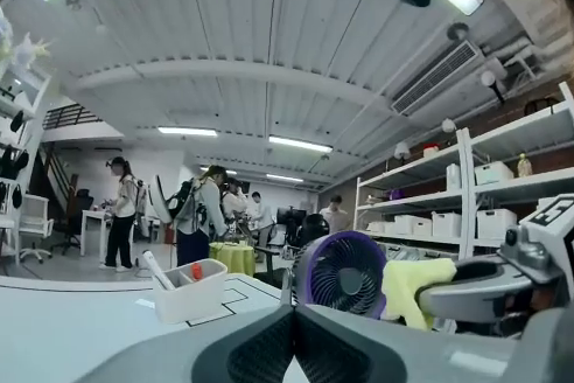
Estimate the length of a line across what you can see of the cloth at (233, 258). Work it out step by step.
True size ≈ 47.1 cm
Opposite edges: (210, 254), (254, 262)
Size in pixels = sqrt((254 - 210)^2 + (262 - 254)^2) = 45 px
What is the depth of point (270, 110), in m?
2.82
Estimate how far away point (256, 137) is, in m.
3.82
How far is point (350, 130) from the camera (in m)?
3.11
